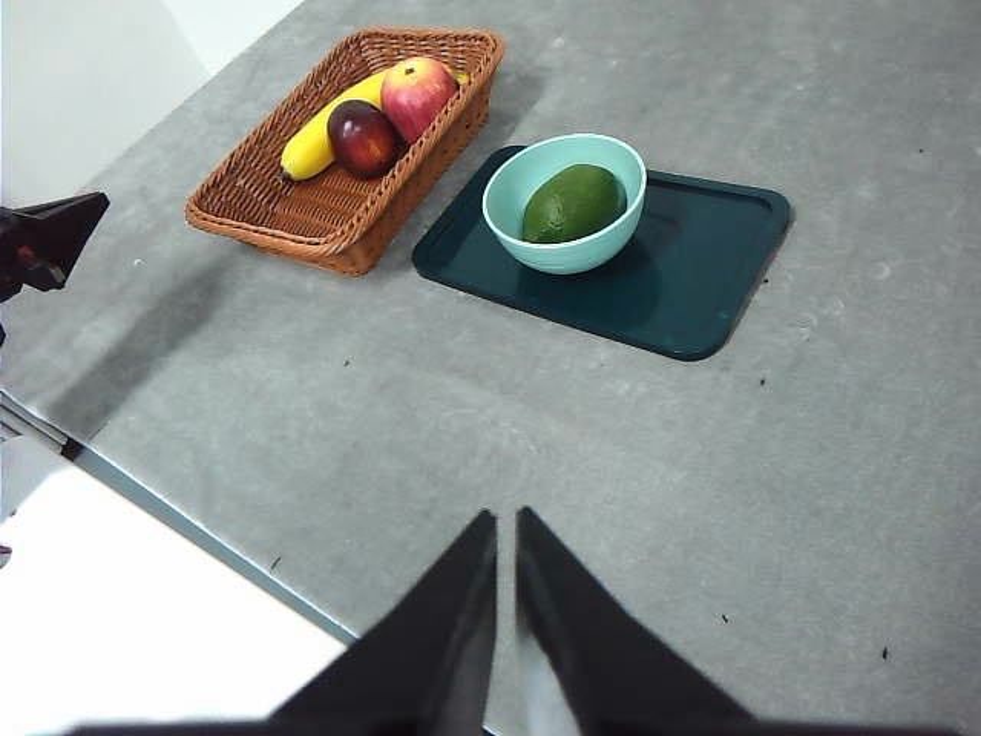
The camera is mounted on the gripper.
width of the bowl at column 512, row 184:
4.6 inches
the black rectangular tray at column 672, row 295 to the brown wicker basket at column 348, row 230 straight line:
9.8 inches
